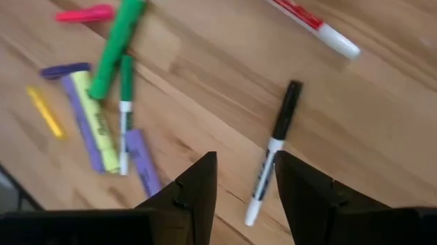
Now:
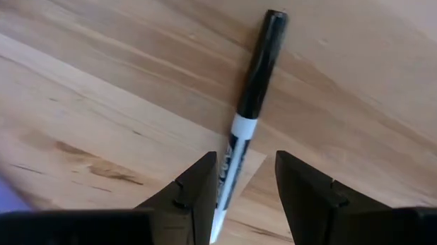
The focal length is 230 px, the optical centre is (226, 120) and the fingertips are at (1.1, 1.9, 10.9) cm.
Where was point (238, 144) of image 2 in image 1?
[269, 155]
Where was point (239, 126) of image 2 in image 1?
[271, 144]
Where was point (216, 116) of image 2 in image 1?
[260, 136]
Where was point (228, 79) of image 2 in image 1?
[269, 116]
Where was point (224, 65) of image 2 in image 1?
[267, 107]
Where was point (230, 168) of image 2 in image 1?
[264, 170]
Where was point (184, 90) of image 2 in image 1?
[245, 120]
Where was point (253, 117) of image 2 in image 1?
[279, 138]
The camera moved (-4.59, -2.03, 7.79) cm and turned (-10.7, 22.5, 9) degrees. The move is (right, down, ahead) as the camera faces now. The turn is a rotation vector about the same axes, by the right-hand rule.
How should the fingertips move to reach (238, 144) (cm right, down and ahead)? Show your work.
Match in image 1: (269, 155)
Lens distortion: small
Without the rotation = (269, 155) rotated by (10.7, -22.5, -9) degrees = (179, 112)
Disparity in x = 179 - 238 = -59 px
Pixels from centre = 179 - 226 = -47 px
Depth = (focal length * move right - pixels from centre * move ahead) / disparity = (230 * (-4.59) - (-47) * 7.79) / (-59) = (-1055.7 - (-366.13)) / (-59) = -689.57 / (-59) = 11.7 cm
Right of the camera = (x - centre x) * depth / focal length = (238 - 226) * 11.7 / 230 = 0.6 cm
Down from the camera = (y - centre y) * depth / focal length = (144 - 120) * 11.7 / 230 = 1.2 cm
Offset = (right, down, depth) - fingertips = (0.6, 1.2, 11.7) - (1.1, 1.9, 10.9) = (-0.5, -0.7, 0.8) cm
Would closing now pinch that exact spot? maybe
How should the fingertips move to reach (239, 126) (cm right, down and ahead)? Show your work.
Match in image 1: (271, 144)
Lens distortion: small
Without the rotation = (271, 144) rotated by (10.7, -22.5, -9) degrees = (179, 100)
Disparity in x = 179 - 239 = -60 px
Pixels from centre = 179 - 226 = -47 px
Depth = (focal length * move right - pixels from centre * move ahead) / disparity = (230 * (-4.59) - (-47) * 7.79) / (-60) = (-1055.7 - (-366.13)) / (-60) = -689.57 / (-60) = 11.5 cm
Right of the camera = (x - centre x) * depth / focal length = (239 - 226) * 11.5 / 230 = 0.7 cm
Down from the camera = (y - centre y) * depth / focal length = (126 - 120) * 11.5 / 230 = 0.3 cm
Offset = (right, down, depth) - fingertips = (0.7, 0.3, 11.5) - (1.1, 1.9, 10.9) = (-0.4, -1.6, 0.6) cm
Would closing now pinch that exact spot? maybe
